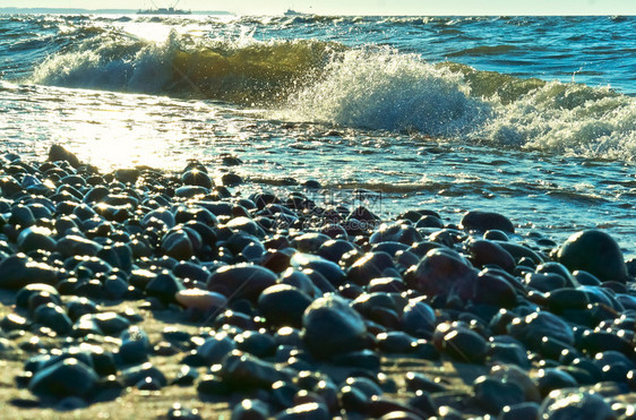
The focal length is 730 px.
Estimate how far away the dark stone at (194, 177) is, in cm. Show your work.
Opposite edges: (180, 178), (212, 183)
Real span ~ 24.7 cm
Span in pixels = sqrt((212 - 180)**2 + (183 - 178)**2) = 32 px
Distance from the camera = focal length * real span / span in pixels = 730 * 24.7 / 32 = 563.5 cm
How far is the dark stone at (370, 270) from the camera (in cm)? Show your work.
Opposite edges: (350, 281), (389, 254)
Real span ~ 20.5 cm
Span in pixels = sqrt((389 - 350)**2 + (281 - 254)**2) = 47 px
Distance from the camera = focal length * real span / span in pixels = 730 * 20.5 / 47 = 318.4 cm
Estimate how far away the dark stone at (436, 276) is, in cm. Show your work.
Opposite edges: (405, 272), (477, 272)
Real span ~ 29.4 cm
Span in pixels = 477 - 405 = 72 px
Distance from the camera = focal length * real span / span in pixels = 730 * 29.4 / 72 = 298.1 cm
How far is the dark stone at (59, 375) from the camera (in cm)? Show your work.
Opposite edges: (29, 381), (98, 376)
Real span ~ 16.8 cm
Span in pixels = sqrt((98 - 29)**2 + (381 - 376)**2) = 69 px
Distance from the camera = focal length * real span / span in pixels = 730 * 16.8 / 69 = 177.7 cm
